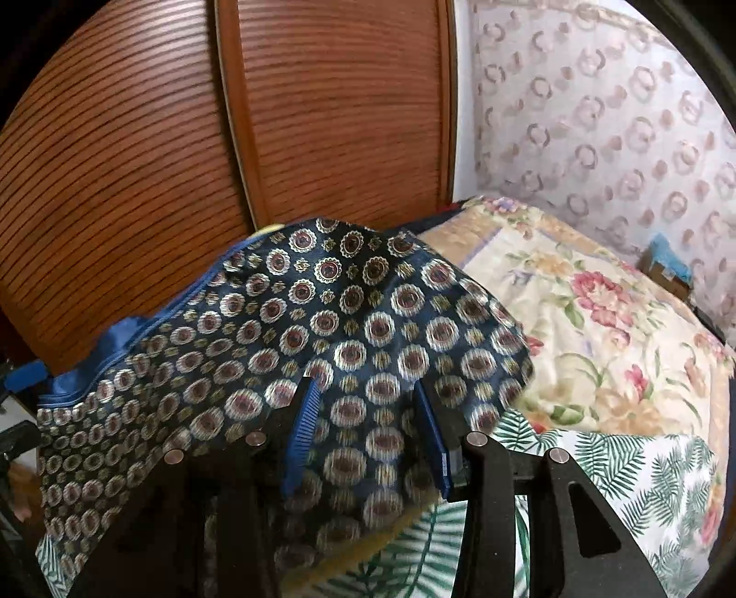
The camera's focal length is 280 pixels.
Estimate depth: the point at (158, 491). I need it in inches. Round it. Write numbers in words.
=> Two inches.
Please determine how far apart the point at (483, 444) and the point at (261, 465) are. I need it in inches. Round it. Write numbers in words.
=> Two inches.
Range to the point at (332, 531), in inches? Round it. Write numbers in words.
=> Three inches.
is the point at (469, 449) nearer to camera compared to the point at (223, 514)
(yes/no)
=> No.
Please estimate how far the point at (469, 449) lies from the point at (332, 531). I need it in inches. Round it. Write numbers in words.
=> Two inches.
